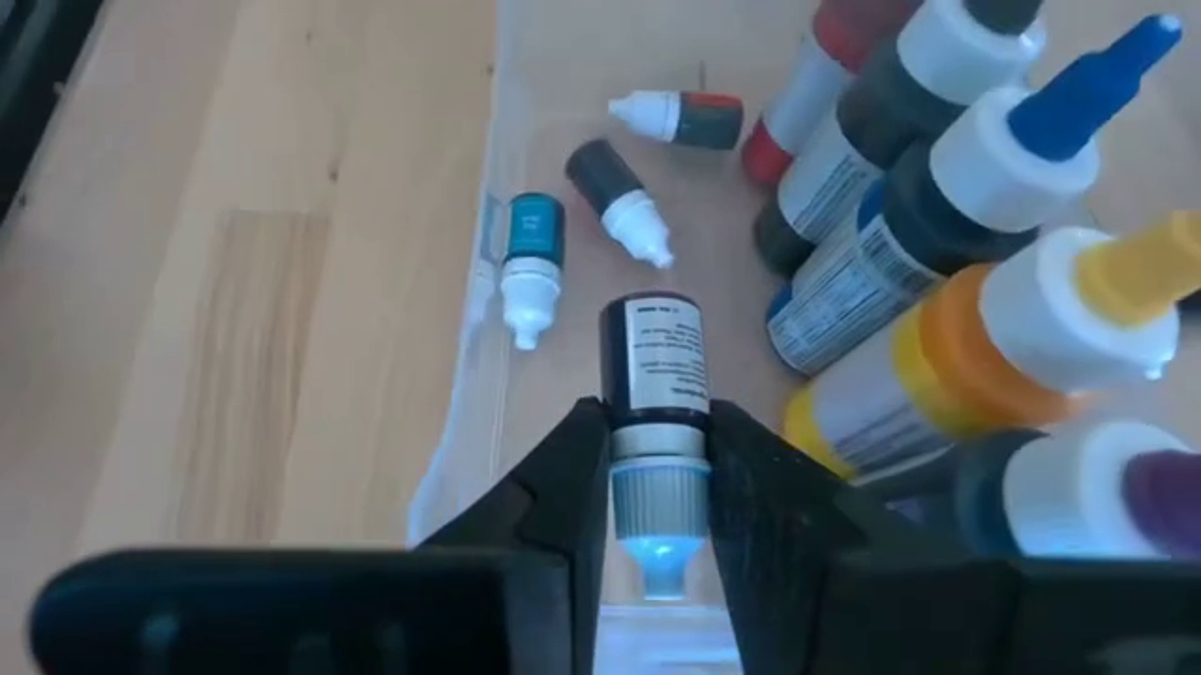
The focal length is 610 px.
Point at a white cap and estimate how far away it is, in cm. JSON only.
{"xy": [532, 272], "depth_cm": 17.9}
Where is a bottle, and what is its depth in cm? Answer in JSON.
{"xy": [972, 188], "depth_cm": 12.2}
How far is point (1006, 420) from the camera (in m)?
0.12
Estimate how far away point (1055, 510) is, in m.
0.09
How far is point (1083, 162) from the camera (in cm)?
11.6
